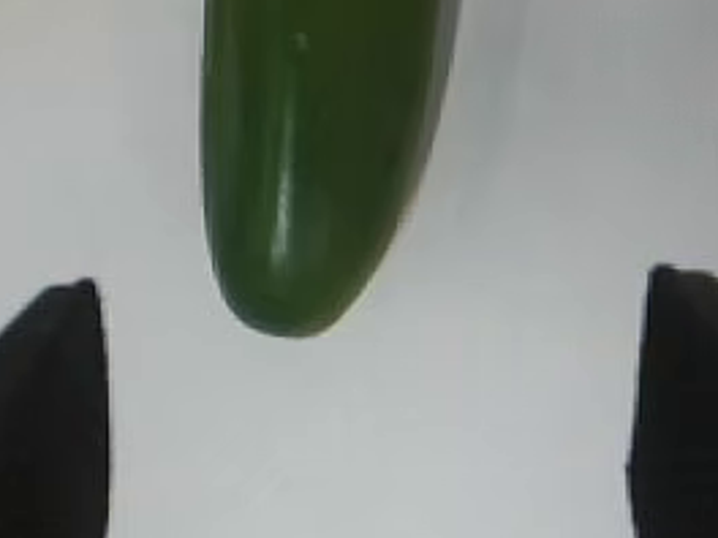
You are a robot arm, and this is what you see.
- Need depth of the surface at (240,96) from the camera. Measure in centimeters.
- I'd estimate 25.2 cm.
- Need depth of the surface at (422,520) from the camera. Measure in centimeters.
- I'd estimate 28.6 cm.
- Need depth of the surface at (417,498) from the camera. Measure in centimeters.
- I'd estimate 28.6 cm.
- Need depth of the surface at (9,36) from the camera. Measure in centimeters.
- I'd estimate 29.7 cm.
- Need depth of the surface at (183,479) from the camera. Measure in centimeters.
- I'd estimate 29.5 cm.
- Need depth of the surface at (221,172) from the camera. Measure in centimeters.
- I'd estimate 25.8 cm.
